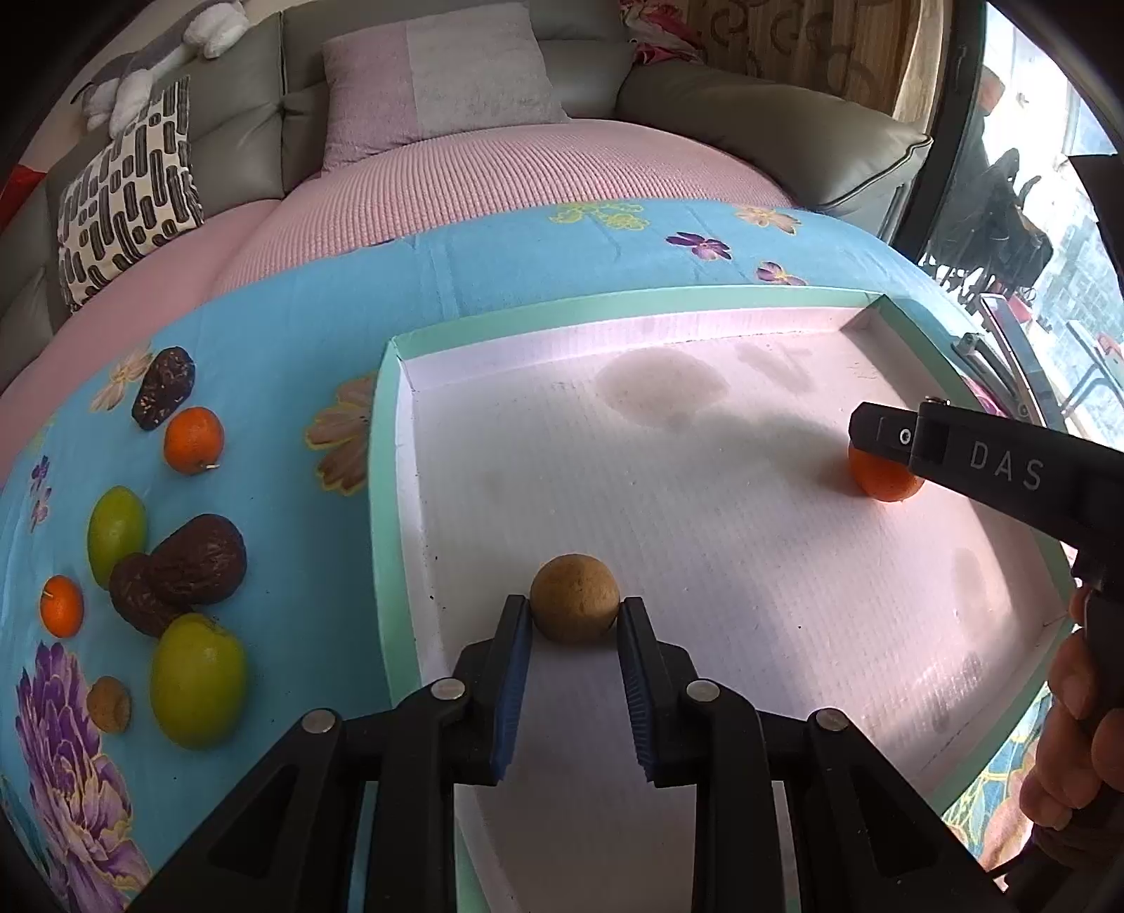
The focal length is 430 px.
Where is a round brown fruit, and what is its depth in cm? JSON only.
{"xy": [575, 597], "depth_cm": 11.2}
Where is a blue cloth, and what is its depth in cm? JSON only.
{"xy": [275, 350], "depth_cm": 20.7}
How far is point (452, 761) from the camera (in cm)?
6.5
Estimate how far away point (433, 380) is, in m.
0.179
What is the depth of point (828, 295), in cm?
19.7
